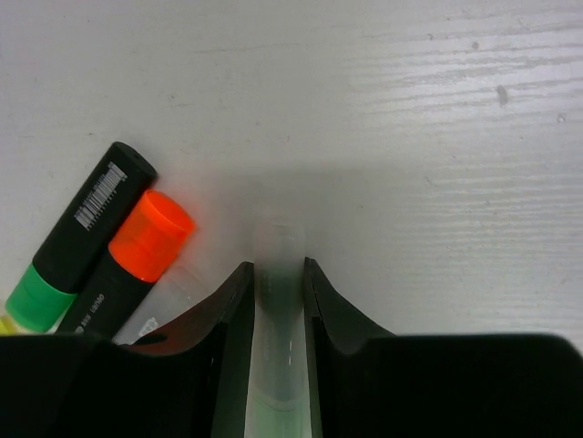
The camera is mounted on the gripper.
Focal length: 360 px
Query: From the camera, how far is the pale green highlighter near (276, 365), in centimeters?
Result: About 15.6 cm.
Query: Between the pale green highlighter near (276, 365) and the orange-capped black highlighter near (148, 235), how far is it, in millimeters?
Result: About 77 mm.
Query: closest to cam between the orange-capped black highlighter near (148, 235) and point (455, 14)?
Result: Point (455, 14).
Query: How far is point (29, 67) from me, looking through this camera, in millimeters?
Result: About 163 mm.
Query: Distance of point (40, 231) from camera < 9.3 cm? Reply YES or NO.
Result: NO.
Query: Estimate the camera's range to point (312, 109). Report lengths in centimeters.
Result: About 13.9 cm.
